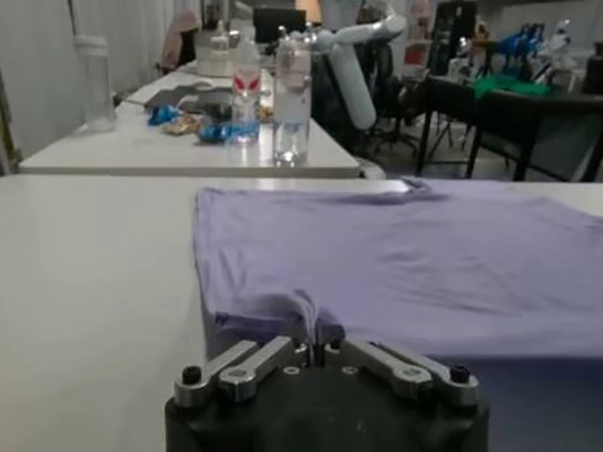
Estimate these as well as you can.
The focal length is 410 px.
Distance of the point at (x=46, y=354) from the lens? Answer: 28.0 cm
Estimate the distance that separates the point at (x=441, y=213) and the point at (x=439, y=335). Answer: 28.7 cm
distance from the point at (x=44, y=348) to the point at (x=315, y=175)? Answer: 52.5 cm
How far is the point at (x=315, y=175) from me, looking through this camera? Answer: 73.2 cm
